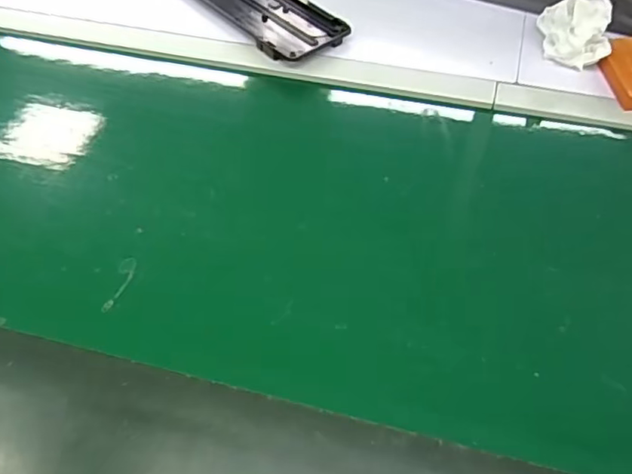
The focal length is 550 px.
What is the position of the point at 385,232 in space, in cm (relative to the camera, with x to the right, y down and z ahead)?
(7.2, -0.3, 56.3)

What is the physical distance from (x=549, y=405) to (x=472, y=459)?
0.09 meters

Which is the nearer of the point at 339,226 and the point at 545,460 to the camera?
the point at 545,460

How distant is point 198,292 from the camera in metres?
0.50

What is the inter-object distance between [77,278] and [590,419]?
0.47m

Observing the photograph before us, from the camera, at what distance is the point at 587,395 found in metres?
0.42

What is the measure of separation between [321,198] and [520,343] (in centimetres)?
25.1

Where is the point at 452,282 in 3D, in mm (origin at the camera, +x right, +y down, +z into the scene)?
(128, 44, 508)

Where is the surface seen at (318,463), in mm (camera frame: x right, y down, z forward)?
(2, 168, 395)

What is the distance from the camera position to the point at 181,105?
2.192 feet

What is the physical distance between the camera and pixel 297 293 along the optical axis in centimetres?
50.5

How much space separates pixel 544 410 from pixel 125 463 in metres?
0.33

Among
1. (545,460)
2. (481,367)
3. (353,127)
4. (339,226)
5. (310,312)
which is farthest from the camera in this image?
(353,127)

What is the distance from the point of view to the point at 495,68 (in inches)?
26.55

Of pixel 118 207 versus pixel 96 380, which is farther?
pixel 118 207

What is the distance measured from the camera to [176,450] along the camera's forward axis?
0.41m

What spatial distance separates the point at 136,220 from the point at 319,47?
1.034ft

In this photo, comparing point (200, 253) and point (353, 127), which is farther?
point (353, 127)

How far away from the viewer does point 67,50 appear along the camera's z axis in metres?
0.77

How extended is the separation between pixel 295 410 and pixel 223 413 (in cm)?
5.6

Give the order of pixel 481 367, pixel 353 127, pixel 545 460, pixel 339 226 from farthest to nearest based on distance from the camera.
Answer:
1. pixel 353 127
2. pixel 339 226
3. pixel 481 367
4. pixel 545 460

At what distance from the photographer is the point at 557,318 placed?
46.7cm

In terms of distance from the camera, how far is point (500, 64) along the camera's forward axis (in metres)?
0.68
